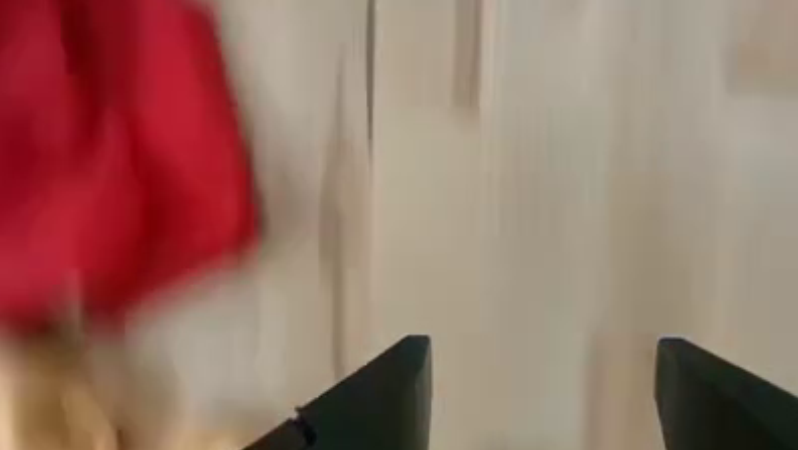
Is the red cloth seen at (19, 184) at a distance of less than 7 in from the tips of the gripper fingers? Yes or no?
no
